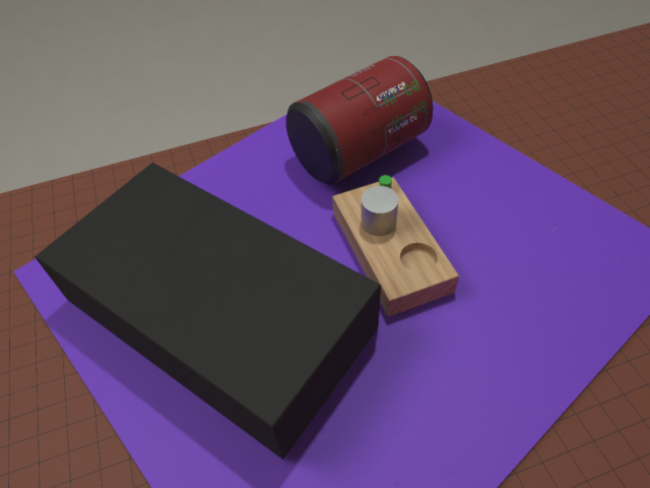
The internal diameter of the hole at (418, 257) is 27 millimeters.
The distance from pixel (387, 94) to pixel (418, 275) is 155 millimeters.
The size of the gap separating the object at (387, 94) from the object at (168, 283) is 85 millimeters.
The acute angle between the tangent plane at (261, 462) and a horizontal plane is 0°.
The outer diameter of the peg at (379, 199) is 27 millimeters.
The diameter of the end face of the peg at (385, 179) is 10 millimeters.
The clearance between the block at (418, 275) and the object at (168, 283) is 12 millimeters.
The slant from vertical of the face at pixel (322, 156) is 0°.
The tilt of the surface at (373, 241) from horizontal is 1°.
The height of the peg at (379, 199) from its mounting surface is 26 millimeters.
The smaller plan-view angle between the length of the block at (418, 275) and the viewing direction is 18°.
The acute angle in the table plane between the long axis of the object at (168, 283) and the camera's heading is 52°.
